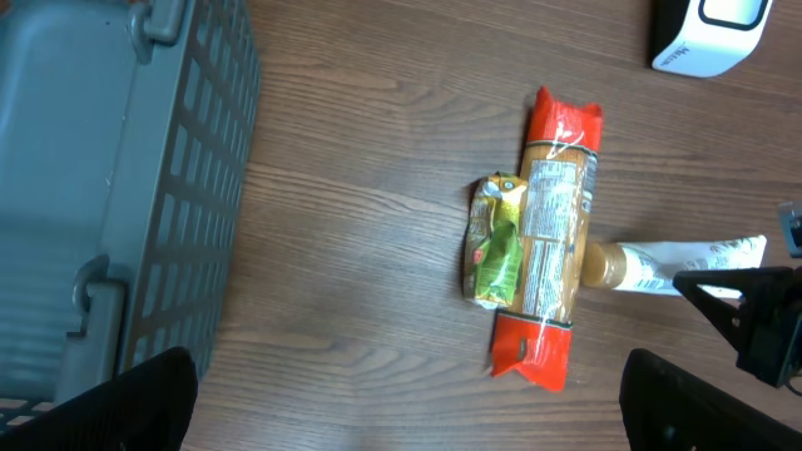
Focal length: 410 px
In which lateral direction, left or right, does the grey basket seen at (132, 155) sit relative to the gripper? Tell me briefly. Should be left.
